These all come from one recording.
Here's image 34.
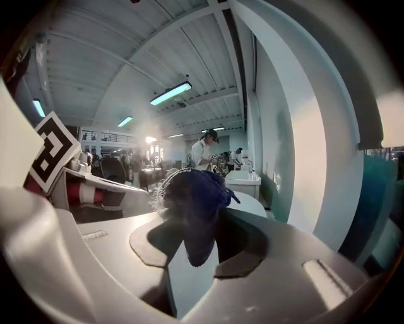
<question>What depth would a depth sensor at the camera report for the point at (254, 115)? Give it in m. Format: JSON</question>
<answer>{"estimate_m": 1.78}</answer>
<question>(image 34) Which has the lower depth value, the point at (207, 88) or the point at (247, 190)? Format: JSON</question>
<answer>{"estimate": "point at (247, 190)"}</answer>
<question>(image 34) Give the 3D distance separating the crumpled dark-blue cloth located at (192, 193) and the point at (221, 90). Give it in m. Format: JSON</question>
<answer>{"estimate_m": 2.95}</answer>
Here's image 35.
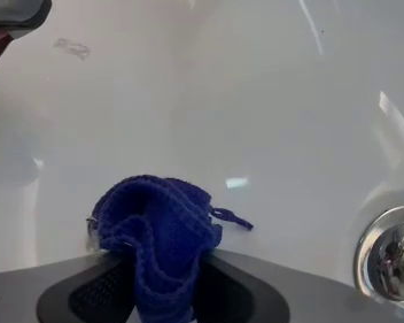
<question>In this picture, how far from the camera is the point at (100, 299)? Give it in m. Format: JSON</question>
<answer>{"estimate_m": 0.06}</answer>
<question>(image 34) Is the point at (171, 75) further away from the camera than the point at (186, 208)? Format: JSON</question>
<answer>{"estimate": true}</answer>
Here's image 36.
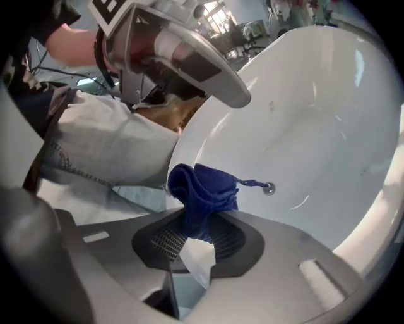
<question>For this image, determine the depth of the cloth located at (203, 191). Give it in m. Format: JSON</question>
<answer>{"estimate_m": 0.08}</answer>
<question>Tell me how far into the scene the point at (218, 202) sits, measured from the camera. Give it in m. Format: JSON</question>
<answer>{"estimate_m": 0.09}</answer>
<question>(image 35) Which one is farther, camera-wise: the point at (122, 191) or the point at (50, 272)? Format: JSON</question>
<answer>{"estimate": "point at (122, 191)"}</answer>
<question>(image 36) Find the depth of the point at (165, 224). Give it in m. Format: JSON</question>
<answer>{"estimate_m": 0.06}</answer>
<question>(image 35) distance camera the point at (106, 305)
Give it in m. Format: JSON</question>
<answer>{"estimate_m": 0.06}</answer>
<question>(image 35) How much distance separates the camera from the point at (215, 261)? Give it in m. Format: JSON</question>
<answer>{"estimate_m": 0.08}</answer>
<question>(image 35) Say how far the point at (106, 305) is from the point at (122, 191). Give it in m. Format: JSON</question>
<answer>{"estimate_m": 0.06}</answer>
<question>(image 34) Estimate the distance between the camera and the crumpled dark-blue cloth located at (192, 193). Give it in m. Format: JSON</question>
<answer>{"estimate_m": 0.08}</answer>
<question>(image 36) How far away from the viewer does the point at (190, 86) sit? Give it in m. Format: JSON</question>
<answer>{"estimate_m": 0.10}</answer>
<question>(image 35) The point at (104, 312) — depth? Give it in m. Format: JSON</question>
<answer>{"estimate_m": 0.06}</answer>
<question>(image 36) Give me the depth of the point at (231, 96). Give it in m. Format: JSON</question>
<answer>{"estimate_m": 0.08}</answer>
